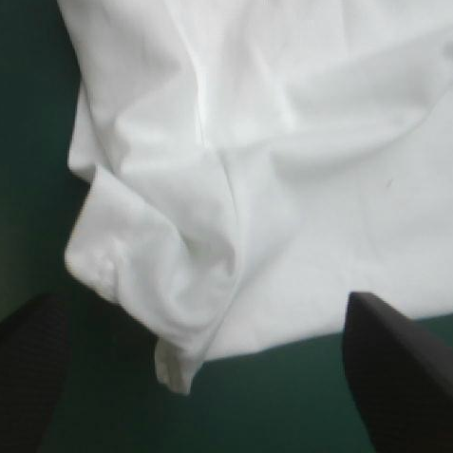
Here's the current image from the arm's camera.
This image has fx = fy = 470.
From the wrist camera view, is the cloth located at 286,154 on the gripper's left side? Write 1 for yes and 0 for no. 0
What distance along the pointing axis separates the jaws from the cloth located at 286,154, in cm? 11.7 centimeters
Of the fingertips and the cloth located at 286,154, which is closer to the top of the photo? the cloth located at 286,154
